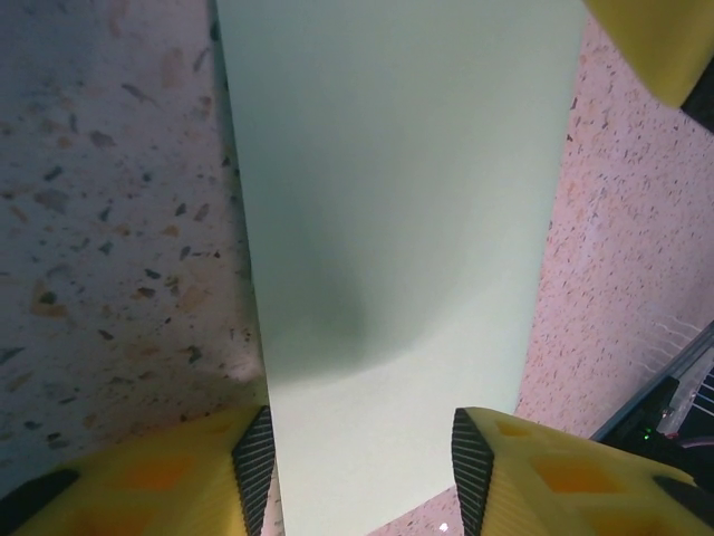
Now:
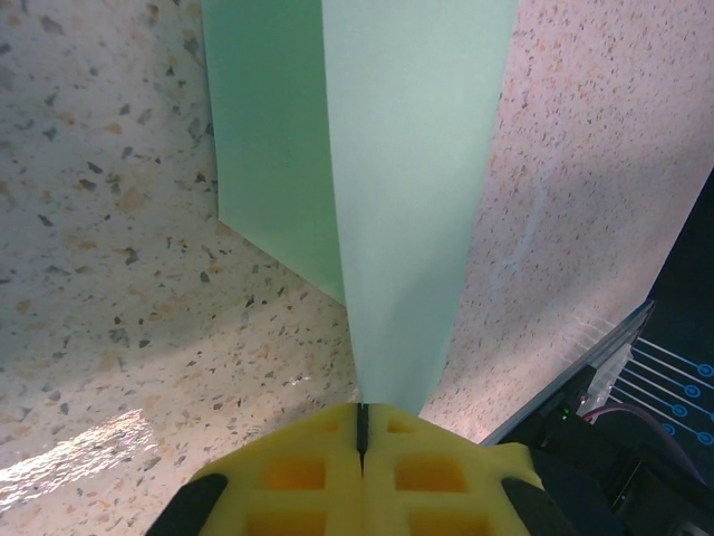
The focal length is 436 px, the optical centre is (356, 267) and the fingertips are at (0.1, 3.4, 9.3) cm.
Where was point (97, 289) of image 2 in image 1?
[161, 392]
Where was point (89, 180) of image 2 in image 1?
[148, 287]
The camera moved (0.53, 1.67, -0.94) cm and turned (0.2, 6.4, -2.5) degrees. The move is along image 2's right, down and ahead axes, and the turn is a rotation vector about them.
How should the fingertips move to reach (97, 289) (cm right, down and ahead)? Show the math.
Same point in image 1: (161, 392)
Lens distortion: small
With the camera's turn undone = (161, 392) rotated by (-0.2, -6.4, 2.5) degrees = (93, 391)
Shift in y = 391 - 289 = 102 px
Pixels from centre = 391 - 267 = 124 px
Depth = (focal length * move down - pixels from centre * move ahead) / shift = (436 * 1.67 - 124 * (-0.94)) / 102 = (728.12 - (-116.56)) / 102 = 844.68 / 102 = 8.3 cm
Right of the camera = (x - centre x) * depth / focal length = (97 - 356) * 8.3 / 436 = -4.9 cm
Down from the camera = (y - centre y) * depth / focal length = (289 - 267) * 8.3 / 436 = 0.4 cm
From the fingertips = (right, down, depth) - fingertips = (-4.9, 0.4, 8.3) - (0.1, 3.4, 9.3) = (-5.0, -3.0, -1.0) cm
Would the fingertips close on that exact spot? no
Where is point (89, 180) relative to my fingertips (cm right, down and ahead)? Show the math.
Same point in image 1: (148, 287)
Lens distortion: small
With the camera's turn undone = (148, 287) rotated by (-0.2, -6.4, 2.5) degrees = (84, 279)
Shift in y = 279 - 180 = 99 px
Pixels from centre = 279 - 267 = 12 px
Depth = (focal length * move down - pixels from centre * move ahead) / shift = (436 * 1.67 - 12 * (-0.94)) / 99 = (728.12 - (-11.28)) / 99 = 739.4 / 99 = 7.5 cm
Right of the camera = (x - centre x) * depth / focal length = (89 - 356) * 7.5 / 436 = -4.6 cm
Down from the camera = (y - centre y) * depth / focal length = (180 - 267) * 7.5 / 436 = -1.5 cm
From the fingertips = (right, down, depth) - fingertips = (-4.6, -1.5, 7.5) - (0.1, 3.4, 9.3) = (-4.7, -4.9, -1.8) cm
Would the fingertips close on that exact spot? no
